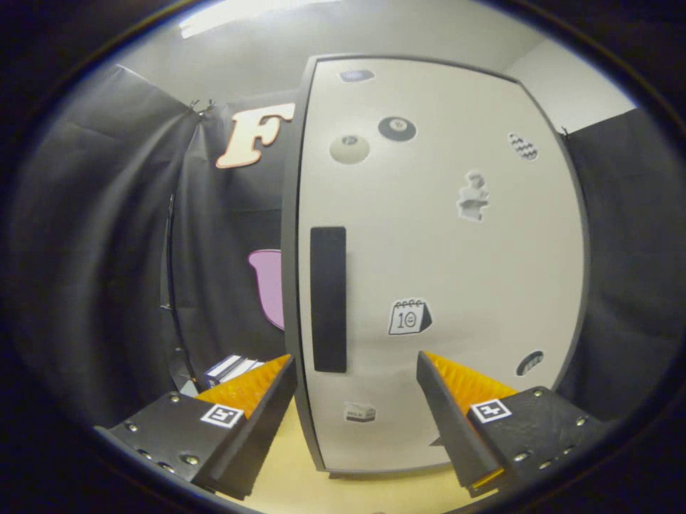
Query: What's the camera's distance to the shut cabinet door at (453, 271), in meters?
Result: About 0.215 m.
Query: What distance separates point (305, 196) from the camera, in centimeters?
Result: About 23.0 cm.
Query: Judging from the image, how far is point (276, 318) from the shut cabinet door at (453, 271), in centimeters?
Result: About 60.1 cm.
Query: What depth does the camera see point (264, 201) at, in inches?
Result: About 27.6 in.
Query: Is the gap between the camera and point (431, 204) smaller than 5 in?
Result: Nope.
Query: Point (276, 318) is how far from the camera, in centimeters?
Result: About 68.4 cm.
